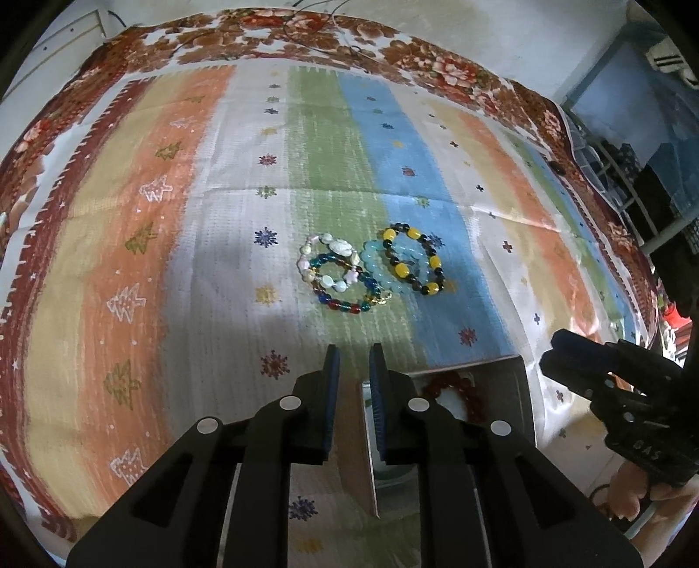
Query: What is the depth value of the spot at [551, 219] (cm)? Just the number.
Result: 46.6
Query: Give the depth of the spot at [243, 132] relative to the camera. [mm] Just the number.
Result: 293
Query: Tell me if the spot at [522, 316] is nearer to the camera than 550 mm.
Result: Yes.
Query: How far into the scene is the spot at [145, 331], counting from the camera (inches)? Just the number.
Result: 6.5
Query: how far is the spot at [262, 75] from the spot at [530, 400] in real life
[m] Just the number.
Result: 0.638
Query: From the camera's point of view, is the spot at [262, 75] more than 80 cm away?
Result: No.
